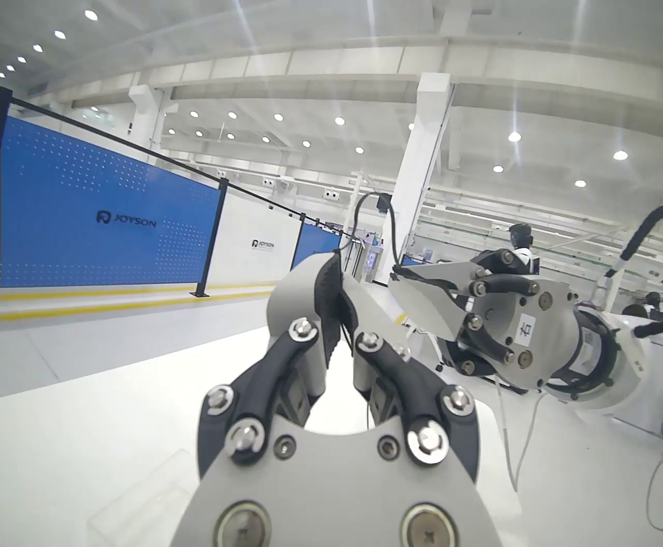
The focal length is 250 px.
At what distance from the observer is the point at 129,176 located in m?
1.64

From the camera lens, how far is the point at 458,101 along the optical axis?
13.987ft

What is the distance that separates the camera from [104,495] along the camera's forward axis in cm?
19.6

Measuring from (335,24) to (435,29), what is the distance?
1.57 meters

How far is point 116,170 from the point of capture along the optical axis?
1569mm

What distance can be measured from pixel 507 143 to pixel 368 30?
3.19 metres

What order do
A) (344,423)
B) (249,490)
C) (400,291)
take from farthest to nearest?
(344,423) > (400,291) > (249,490)

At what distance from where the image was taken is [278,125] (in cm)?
560.6

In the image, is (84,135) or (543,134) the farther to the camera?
(543,134)

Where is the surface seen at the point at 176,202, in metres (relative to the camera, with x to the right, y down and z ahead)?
(-1.298, -0.575, 1.947)

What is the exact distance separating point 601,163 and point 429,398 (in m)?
6.39

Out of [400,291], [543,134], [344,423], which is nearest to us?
[400,291]

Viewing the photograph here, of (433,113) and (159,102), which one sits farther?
(159,102)

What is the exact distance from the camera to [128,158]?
1.60 m

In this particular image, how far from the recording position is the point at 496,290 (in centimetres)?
14.4

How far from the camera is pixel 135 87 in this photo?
15.975ft

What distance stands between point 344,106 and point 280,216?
10.863 ft

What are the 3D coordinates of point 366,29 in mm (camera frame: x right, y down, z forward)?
(447, -3846, 3692)

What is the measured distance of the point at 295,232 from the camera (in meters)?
3.45

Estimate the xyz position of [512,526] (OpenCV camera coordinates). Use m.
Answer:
(0.215, 0.314, 0.271)

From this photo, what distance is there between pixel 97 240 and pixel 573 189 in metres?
7.19

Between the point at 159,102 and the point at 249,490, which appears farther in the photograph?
the point at 159,102

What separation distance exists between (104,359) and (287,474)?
167.0 cm
